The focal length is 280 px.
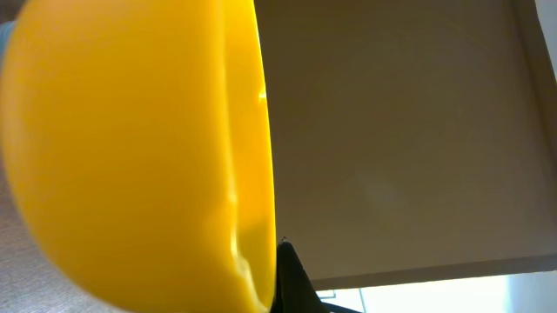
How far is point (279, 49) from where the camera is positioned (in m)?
0.696

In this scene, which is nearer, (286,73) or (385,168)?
(385,168)

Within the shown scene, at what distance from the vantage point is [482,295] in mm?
1880

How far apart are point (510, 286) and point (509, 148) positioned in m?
1.852

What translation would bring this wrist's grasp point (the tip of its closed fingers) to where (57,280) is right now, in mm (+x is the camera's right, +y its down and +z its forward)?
(-257, 110, 230)

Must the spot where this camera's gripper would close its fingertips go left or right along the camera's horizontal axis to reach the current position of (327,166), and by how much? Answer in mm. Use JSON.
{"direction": "right", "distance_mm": 119}

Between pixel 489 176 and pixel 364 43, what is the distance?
15.64 inches

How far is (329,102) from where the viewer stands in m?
0.675

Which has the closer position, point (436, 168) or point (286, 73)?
point (436, 168)

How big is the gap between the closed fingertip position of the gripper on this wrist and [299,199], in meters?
0.618

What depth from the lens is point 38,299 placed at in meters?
0.303

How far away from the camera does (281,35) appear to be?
27.32 inches

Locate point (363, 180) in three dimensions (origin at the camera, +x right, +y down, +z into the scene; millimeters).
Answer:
(199, 55, 666)

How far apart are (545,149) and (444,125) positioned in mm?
191

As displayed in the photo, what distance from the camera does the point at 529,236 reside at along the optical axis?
1.894 ft

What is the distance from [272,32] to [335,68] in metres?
0.181

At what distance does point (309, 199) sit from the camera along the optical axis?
70.0cm

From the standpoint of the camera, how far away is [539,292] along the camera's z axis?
5.898ft

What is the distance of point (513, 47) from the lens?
22.69 inches

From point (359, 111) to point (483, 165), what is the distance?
0.284 metres

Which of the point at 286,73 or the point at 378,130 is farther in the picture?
the point at 286,73

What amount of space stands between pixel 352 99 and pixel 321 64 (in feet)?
0.369

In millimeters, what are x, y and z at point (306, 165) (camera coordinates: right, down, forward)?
(68, 21, 696)

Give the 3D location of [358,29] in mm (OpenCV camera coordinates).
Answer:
(184, -298, 655)

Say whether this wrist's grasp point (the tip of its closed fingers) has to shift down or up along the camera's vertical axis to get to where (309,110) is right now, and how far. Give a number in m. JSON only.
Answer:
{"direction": "up", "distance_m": 0.145}
